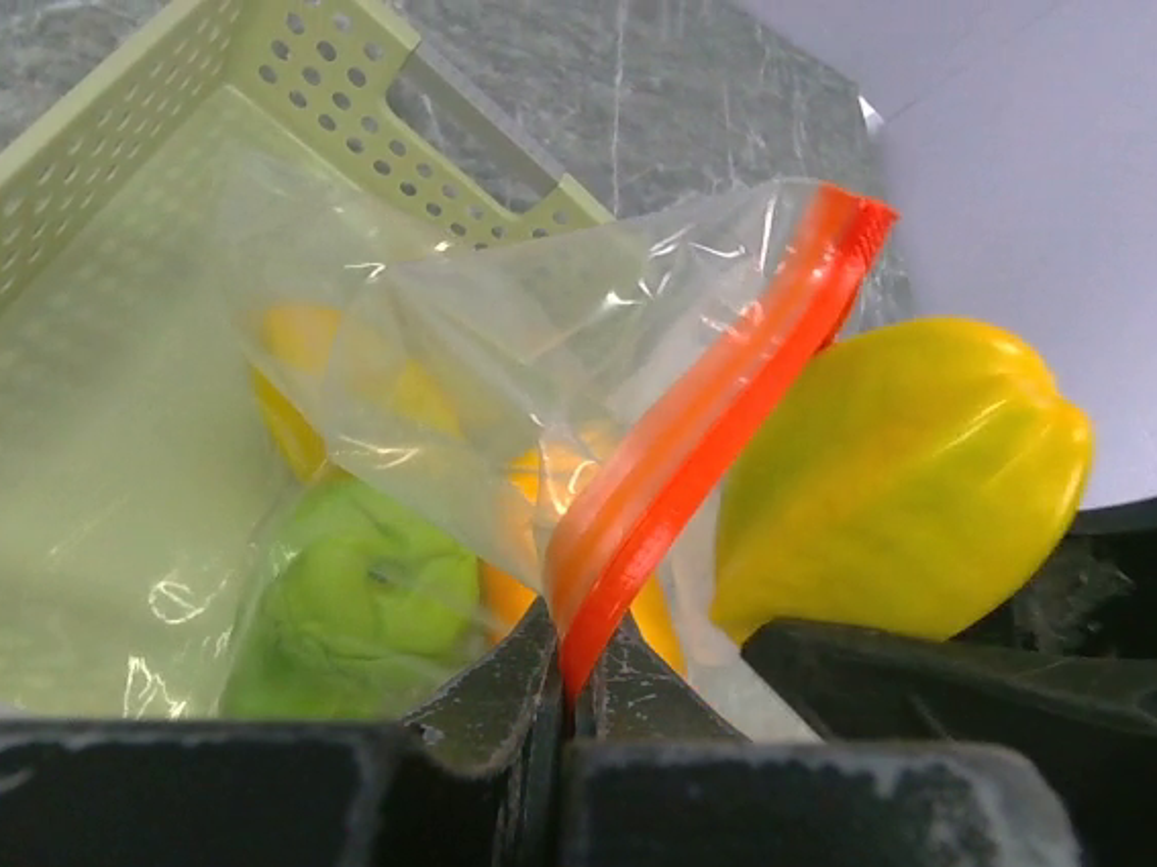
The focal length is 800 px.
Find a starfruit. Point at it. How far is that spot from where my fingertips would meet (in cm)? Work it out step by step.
Where the fingertips would meet: pixel (627, 595), depth ≈ 14.9 cm
Starfruit: pixel (911, 484), depth ≈ 14.5 cm
Ahead = object depth - fingertip depth = 14.5 - 14.9 = -0.4 cm
Right of the fingertips ≈ 5.2 cm
Down from the fingertips ≈ -2.1 cm
Distance = sqrt(ahead^2 + right^2 + down^2) = sqrt((-0.4)^2 + 5.2^2 + (-2.1)^2) = 5.6 cm
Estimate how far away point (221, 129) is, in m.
0.346
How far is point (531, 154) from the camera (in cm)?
35.4
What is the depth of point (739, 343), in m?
0.119
